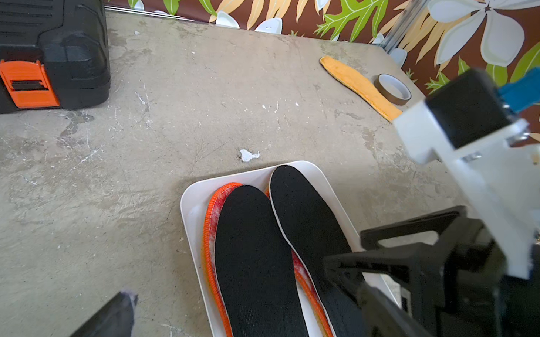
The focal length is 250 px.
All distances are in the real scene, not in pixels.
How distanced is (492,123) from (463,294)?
73 millimetres

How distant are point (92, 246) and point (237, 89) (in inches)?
11.99

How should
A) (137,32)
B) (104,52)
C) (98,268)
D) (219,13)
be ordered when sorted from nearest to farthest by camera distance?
(98,268), (104,52), (137,32), (219,13)

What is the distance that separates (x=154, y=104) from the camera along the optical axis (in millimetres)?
347

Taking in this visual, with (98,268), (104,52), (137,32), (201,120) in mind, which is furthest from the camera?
(137,32)

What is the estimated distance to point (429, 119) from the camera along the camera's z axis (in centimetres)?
13.6

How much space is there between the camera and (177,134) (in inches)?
13.10

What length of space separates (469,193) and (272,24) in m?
0.583

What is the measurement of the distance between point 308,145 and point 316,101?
120mm

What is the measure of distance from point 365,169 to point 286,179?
0.628 feet

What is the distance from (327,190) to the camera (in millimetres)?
324

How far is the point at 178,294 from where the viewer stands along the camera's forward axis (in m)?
0.234

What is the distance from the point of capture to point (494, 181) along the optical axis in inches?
4.86

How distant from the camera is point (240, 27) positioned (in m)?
0.576

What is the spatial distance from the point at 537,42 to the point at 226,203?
0.718 meters

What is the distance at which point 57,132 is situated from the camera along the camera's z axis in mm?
274

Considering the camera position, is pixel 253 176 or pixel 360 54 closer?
pixel 253 176

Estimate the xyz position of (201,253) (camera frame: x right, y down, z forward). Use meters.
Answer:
(-0.071, 0.082, 0.254)

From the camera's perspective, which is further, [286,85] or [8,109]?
[286,85]

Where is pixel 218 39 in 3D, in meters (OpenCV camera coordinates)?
(-0.106, -0.246, 0.495)

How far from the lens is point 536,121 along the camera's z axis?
56.1 centimetres

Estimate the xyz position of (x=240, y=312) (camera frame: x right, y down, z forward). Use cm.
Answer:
(-2.7, 11.8, 21.9)

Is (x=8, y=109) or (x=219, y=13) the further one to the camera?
(x=219, y=13)
